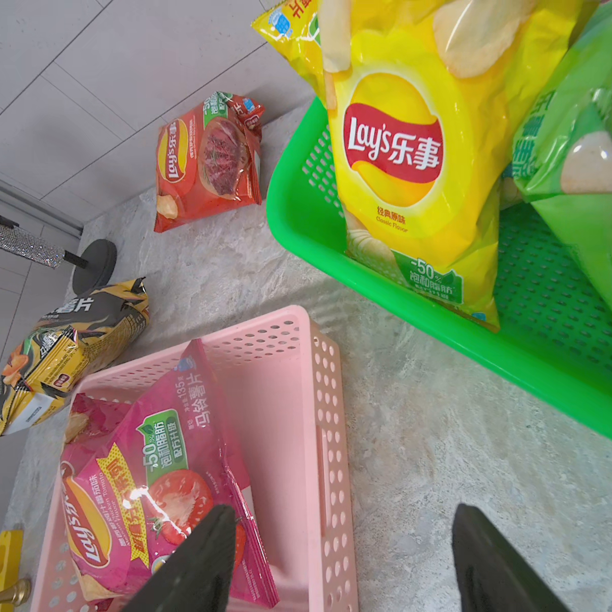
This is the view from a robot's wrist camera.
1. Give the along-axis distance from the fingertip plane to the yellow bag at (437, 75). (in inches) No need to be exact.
Around 6 inches forward.
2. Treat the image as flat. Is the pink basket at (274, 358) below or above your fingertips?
In the image, the pink basket at (274, 358) is above the fingertips.
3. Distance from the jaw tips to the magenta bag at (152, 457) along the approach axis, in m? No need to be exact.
About 0.15 metres, forward only.
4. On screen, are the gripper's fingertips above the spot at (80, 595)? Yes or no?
Yes.
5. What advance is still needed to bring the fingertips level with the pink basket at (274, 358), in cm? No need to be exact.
Looks like 26 centimetres.
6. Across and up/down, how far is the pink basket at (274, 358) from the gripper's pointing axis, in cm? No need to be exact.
Go 8 centimetres left and 11 centimetres down.
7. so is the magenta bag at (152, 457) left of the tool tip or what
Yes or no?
Yes
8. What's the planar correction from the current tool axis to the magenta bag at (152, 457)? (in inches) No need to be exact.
You'd move 6 inches left and 5 inches down.
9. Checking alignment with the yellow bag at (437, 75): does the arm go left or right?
right
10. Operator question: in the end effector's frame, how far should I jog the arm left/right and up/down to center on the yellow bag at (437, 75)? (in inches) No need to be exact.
You'd move 2 inches right and 4 inches up.
